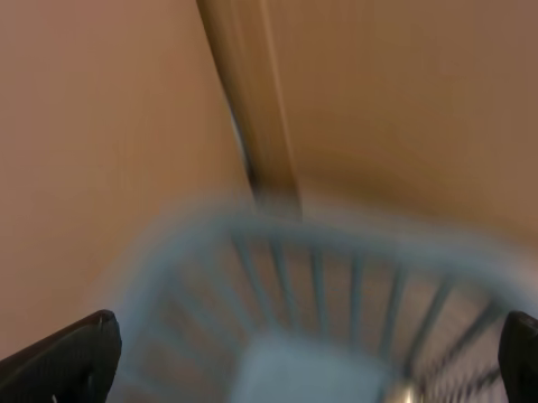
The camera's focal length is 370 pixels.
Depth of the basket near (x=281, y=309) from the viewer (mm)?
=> Close to 418 mm.
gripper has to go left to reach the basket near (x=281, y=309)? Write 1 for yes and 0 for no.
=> 1
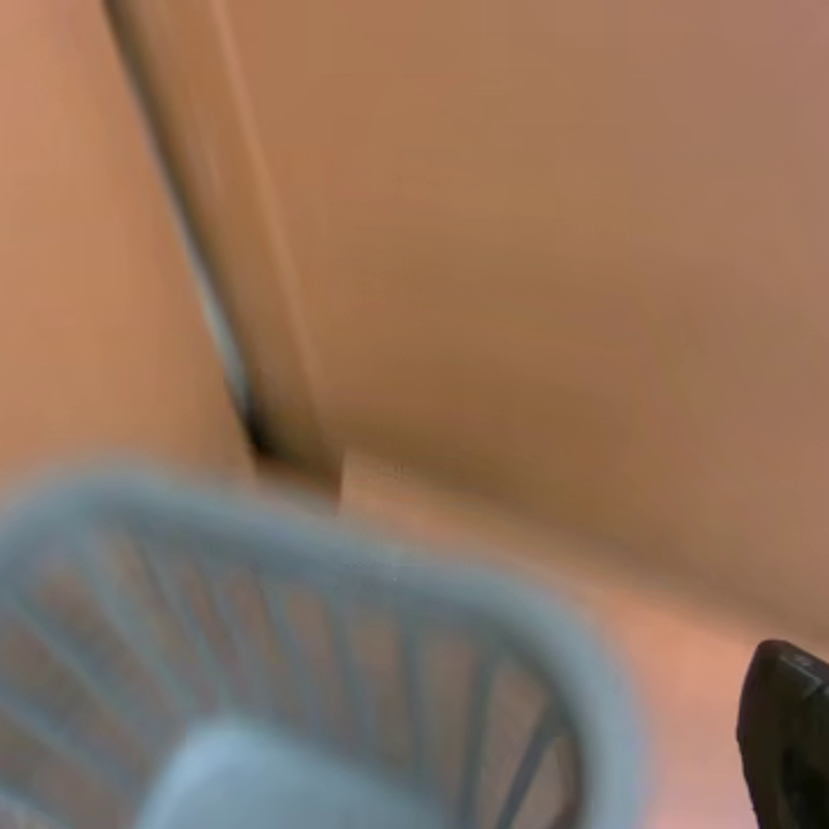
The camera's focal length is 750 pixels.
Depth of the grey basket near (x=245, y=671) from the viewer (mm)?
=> Close to 463 mm.
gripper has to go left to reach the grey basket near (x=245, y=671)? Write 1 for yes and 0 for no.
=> 1
